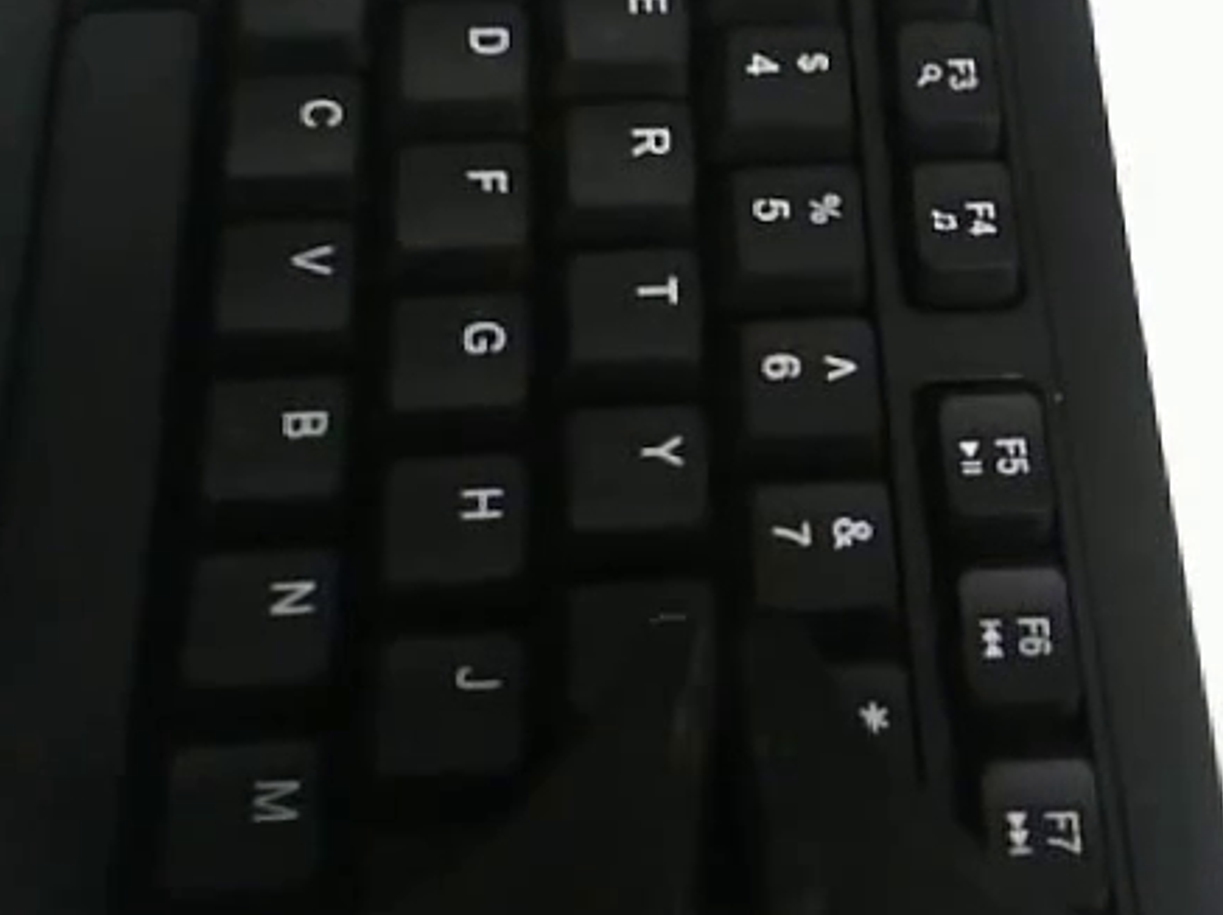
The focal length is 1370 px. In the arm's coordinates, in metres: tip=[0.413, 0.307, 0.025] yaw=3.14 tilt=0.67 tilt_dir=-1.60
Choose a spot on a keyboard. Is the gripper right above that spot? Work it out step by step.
Keyboard: pixel (479, 236)
Where the gripper would land: (714, 797)
Error right in the picture ≈ -0.027 m
Error up in the picture ≈ 0.061 m
Picture right, in the arm's axes = (cos(yaw), sin(yaw)) = (cos(3.14), sin(3.14)) = (-1.000, 0.002)
Picture up, in the arm's axes = (-sin(yaw), cos(yaw)) = (-0.002, -1.000)
Move = error right · picture right + error up · picture up = -0.027 · (-1.000, 0.002) + 0.061 · (-0.002, -1.000) = (0.027, -0.061) m
Target = tip + move = (0.413, 0.307) + (0.027, -0.061) = (0.440, 0.246) m
Length of the move = √(0.027² + (-0.061)²) = 0.067 m
Lined up (within 0.02 m)? 0.067 ≥ 0.02, so no
